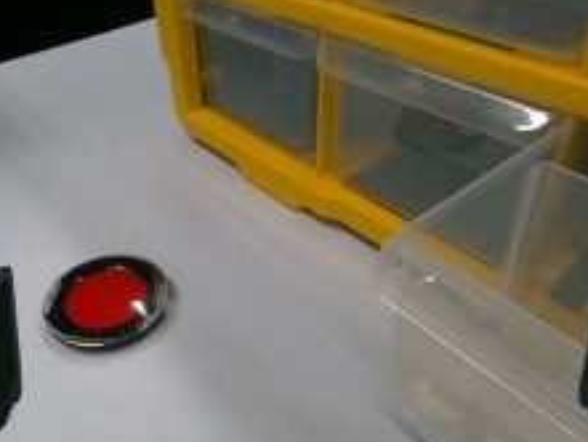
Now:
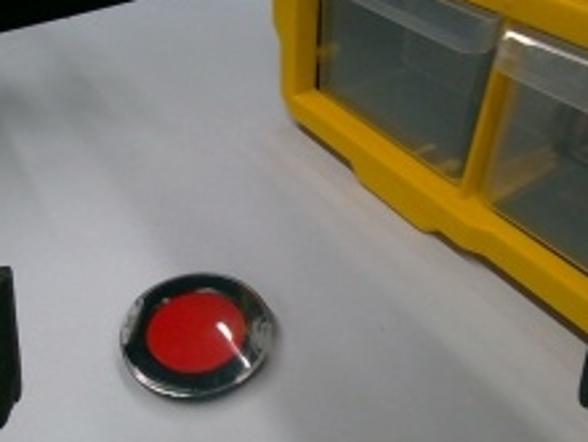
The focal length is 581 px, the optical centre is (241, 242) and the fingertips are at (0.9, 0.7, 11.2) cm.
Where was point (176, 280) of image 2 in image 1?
[90, 263]
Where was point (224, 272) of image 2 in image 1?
[130, 254]
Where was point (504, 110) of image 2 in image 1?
[335, 102]
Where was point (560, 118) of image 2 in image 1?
[393, 112]
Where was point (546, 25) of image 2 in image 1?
[346, 33]
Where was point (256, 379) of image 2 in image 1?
[157, 329]
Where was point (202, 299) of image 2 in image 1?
[111, 274]
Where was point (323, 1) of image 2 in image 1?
[199, 34]
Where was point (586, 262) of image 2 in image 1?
[413, 214]
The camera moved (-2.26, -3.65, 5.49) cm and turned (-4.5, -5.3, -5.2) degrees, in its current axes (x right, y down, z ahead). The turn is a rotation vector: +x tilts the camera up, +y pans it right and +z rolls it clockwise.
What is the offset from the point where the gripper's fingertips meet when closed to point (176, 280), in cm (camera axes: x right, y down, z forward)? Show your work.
In image 1: (90, 263)
Lens distortion: small
Corrected for the turn = (90, 263) rotated by (4.5, 5.3, 5.2) degrees = (147, 206)
Shift in y = 206 - 280 = -74 px
Pixels from centre = 206 - 242 = -36 px
Depth = (focal length × move down - pixels from centre × move ahead) / shift = (581 × (-3.65) - (-36) × 5.49) / (-74) = (-2120.65 - (-197.64)) / (-74) = -1923.01 / (-74) = 26.0 cm
Right of the camera = (x - centre x) × depth / focal length = (176 - 241) × 26.0 / 581 = -2.9 cm
Down from the camera = (y - centre y) × depth / focal length = (280 - 242) × 26.0 / 581 = 1.7 cm
From the fingertips = (right, down, depth) - fingertips = (-2.9, 1.7, 26.0) - (0.9, 0.7, 11.2) = (-3.8, 1.0, 14.8) cm
Is that point where the fingertips would close? no
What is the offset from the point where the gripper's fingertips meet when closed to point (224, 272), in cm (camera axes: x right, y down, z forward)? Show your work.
In image 1: (130, 254)
Lens distortion: small
Corrected for the turn = (130, 254) rotated by (4.5, 5.3, 5.2) degrees = (186, 201)
Shift in y = 201 - 272 = -71 px
Pixels from centre = 201 - 242 = -41 px
Depth = (focal length × move down - pixels from centre × move ahead) / shift = (581 × (-3.65) - (-41) × 5.49) / (-71) = (-2120.65 - (-225.09)) / (-71) = -1895.56 / (-71) = 26.7 cm
Right of the camera = (x - centre x) × depth / focal length = (224 - 241) × 26.7 / 581 = -0.8 cm
Down from the camera = (y - centre y) × depth / focal length = (272 - 242) × 26.7 / 581 = 1.4 cm
From the fingertips = (right, down, depth) - fingertips = (-0.8, 1.4, 26.7) - (0.9, 0.7, 11.2) = (-1.7, 0.7, 15.5) cm
Is that point where the fingertips would close? no
